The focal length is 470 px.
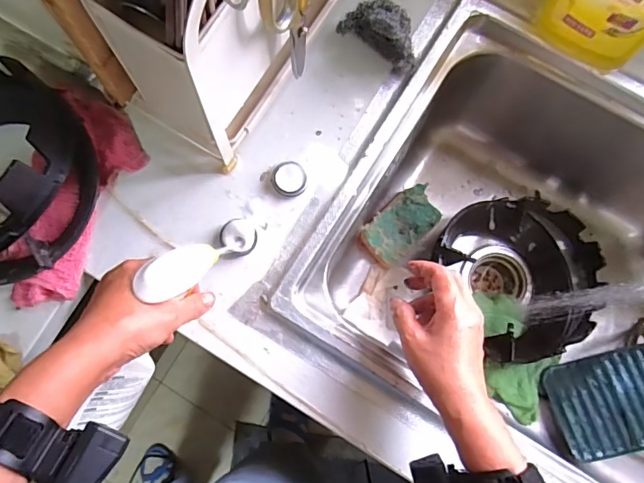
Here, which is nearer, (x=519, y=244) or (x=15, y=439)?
(x=15, y=439)

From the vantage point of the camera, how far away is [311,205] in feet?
1.779

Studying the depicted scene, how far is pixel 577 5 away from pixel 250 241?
1.361 feet

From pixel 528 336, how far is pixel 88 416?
569 mm

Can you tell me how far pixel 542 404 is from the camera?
0.686 m

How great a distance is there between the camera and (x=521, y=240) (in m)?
0.728

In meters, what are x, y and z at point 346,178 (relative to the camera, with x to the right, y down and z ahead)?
(0.026, -0.071, 0.546)

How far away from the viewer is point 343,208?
0.535m

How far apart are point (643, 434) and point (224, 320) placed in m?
0.592

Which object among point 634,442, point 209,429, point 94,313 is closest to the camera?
point 94,313

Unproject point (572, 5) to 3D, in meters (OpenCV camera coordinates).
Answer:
(0.256, -0.242, 0.526)

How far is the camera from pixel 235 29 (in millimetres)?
373

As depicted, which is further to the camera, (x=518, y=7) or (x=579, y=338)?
(x=579, y=338)

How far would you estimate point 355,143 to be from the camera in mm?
555

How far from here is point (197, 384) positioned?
1.251 metres

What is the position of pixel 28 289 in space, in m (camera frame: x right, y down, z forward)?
(-0.320, 0.052, 0.485)

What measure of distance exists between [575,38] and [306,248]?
1.206 ft

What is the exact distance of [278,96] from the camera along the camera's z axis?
0.555 meters

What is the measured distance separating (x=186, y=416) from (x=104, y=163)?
0.928 metres

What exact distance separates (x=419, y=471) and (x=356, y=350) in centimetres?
14.1

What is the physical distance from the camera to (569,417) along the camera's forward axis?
2.215 ft

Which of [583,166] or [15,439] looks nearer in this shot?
[15,439]

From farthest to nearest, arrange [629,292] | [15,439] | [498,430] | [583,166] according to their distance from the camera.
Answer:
[583,166], [629,292], [498,430], [15,439]
